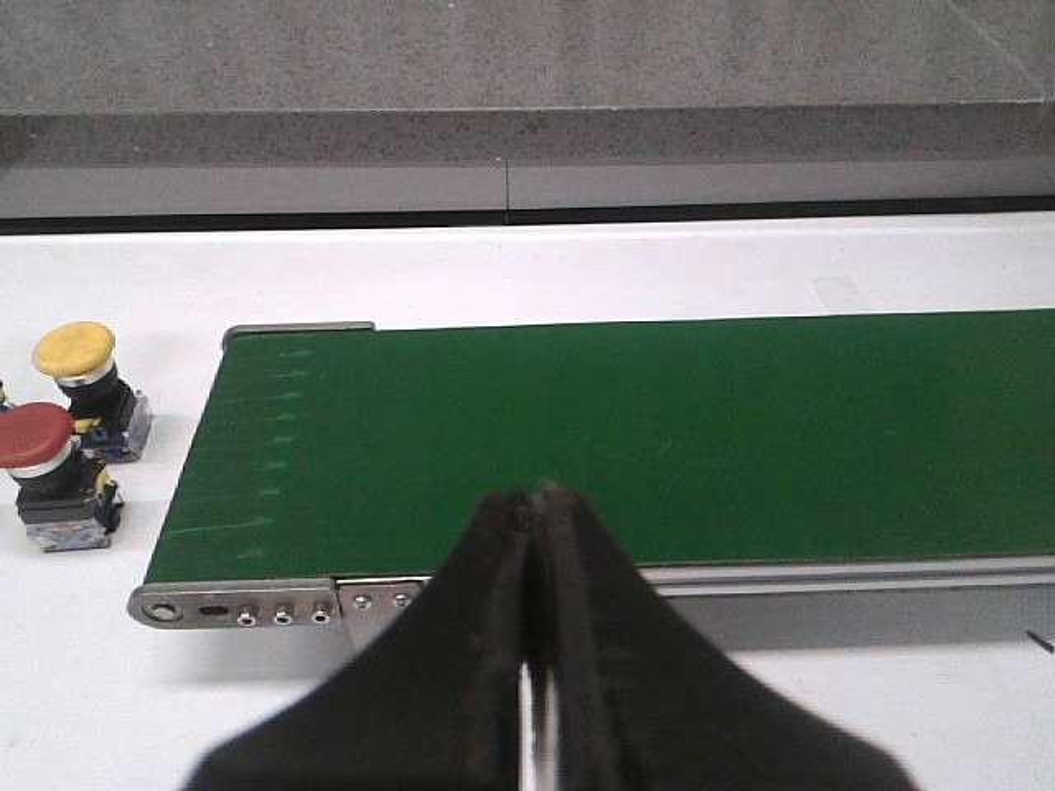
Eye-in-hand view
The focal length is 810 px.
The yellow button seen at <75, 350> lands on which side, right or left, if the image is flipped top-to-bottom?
left
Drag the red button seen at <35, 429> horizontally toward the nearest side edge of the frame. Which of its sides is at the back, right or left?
right
